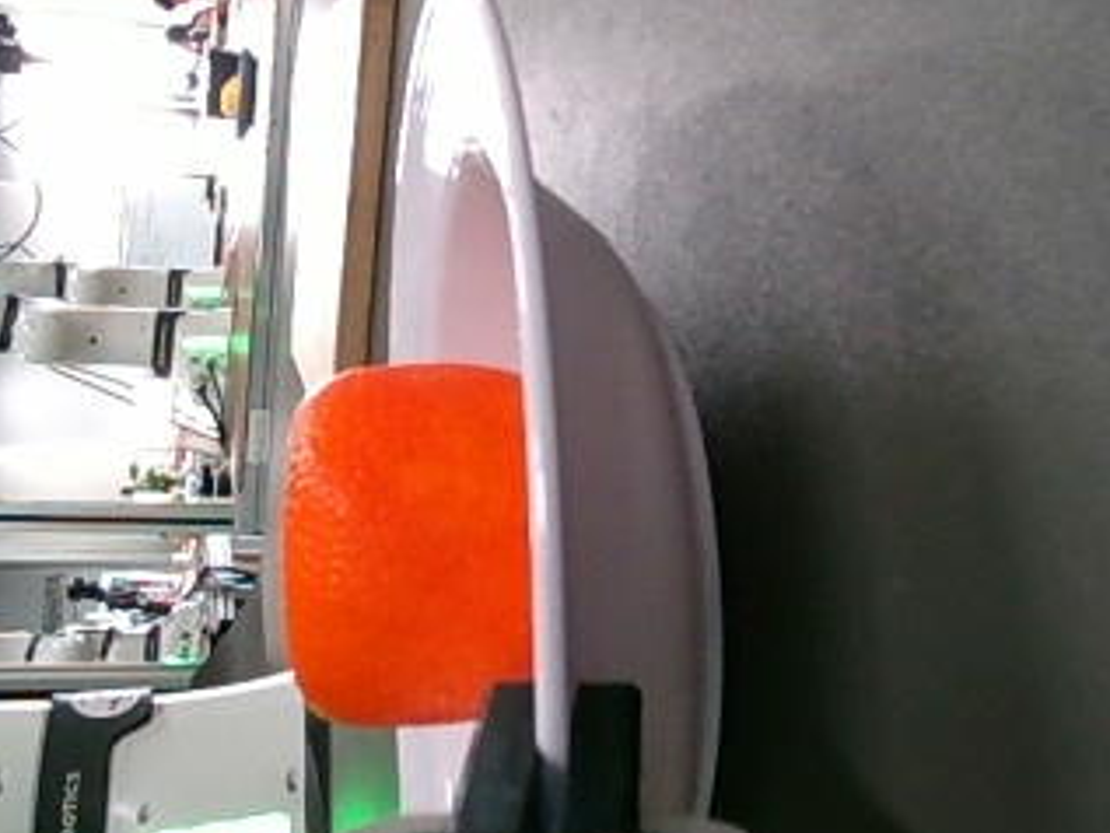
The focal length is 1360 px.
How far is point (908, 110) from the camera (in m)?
0.18
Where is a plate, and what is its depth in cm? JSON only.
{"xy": [607, 621], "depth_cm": 16.5}
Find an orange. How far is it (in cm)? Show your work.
Location: (407, 453)
Opposite edges: (398, 364), (410, 721)
Size in the image = sqrt((410 - 398)^2 + (721 - 364)^2) = 357 px
Physical size: about 5.8 cm
Distance from the camera = focal length * physical size / size in the image = 1360 * 5.8 / 357 = 22.1 cm
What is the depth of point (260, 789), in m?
0.74
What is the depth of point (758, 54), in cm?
22.4
